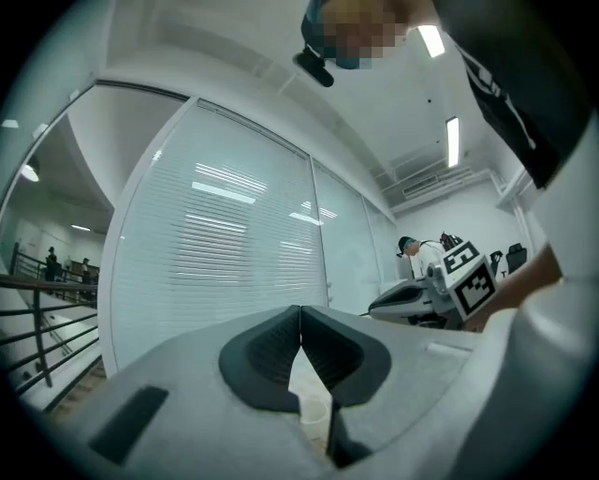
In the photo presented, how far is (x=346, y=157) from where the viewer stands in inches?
72.68

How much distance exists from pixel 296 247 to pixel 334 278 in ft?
1.320

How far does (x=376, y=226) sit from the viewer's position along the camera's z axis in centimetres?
187.4

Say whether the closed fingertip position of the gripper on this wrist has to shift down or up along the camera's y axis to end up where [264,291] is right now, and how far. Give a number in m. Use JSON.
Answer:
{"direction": "down", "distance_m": 0.206}

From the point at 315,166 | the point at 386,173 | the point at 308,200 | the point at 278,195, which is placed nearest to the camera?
the point at 278,195

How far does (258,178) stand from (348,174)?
1301 millimetres

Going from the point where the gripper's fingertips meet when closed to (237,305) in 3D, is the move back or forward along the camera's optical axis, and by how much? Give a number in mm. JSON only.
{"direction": "forward", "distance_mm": 436}

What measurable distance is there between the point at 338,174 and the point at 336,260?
963mm

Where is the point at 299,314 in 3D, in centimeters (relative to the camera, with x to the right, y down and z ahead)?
(-0.1, 5.8, 9.9)

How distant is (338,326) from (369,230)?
1.810m

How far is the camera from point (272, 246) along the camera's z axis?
0.751 metres

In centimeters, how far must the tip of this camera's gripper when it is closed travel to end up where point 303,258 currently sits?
76.5

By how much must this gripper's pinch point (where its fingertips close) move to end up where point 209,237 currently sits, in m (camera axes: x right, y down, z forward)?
(-0.403, -0.054, 0.439)

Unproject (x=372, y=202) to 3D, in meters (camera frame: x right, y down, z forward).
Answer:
(1.132, -0.558, 2.032)

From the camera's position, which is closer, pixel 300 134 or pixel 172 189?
pixel 172 189

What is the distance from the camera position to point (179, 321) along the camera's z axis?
380 mm

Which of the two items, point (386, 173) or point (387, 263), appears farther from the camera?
point (386, 173)

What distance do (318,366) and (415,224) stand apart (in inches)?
135.19

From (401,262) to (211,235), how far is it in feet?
9.427

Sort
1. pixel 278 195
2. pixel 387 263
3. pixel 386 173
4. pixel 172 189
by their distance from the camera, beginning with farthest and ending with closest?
pixel 386 173 > pixel 387 263 > pixel 278 195 > pixel 172 189

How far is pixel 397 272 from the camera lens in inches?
82.41

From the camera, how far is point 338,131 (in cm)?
177.5

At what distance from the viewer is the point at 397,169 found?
229.9 cm

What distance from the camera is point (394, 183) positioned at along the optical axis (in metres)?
2.664

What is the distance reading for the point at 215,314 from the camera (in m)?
0.478

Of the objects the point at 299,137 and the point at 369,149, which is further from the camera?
the point at 369,149

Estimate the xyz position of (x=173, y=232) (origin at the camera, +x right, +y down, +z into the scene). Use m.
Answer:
(-0.506, -0.019, 0.452)
